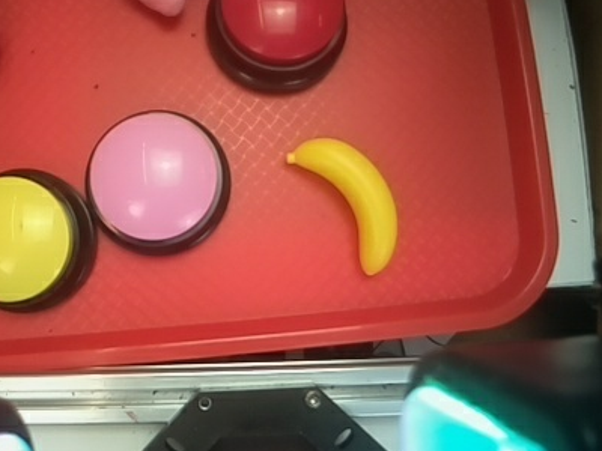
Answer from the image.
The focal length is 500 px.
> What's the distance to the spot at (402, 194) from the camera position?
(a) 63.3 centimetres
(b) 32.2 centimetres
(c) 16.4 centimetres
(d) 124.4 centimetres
b
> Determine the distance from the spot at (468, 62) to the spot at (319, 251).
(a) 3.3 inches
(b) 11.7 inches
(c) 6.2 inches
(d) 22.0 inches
c
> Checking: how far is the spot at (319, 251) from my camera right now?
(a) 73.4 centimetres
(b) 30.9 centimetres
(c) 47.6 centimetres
b
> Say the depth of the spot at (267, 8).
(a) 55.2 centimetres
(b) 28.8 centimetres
b
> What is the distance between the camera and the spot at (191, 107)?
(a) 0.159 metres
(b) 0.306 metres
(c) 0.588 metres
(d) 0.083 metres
b
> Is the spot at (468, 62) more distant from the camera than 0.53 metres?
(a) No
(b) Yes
a
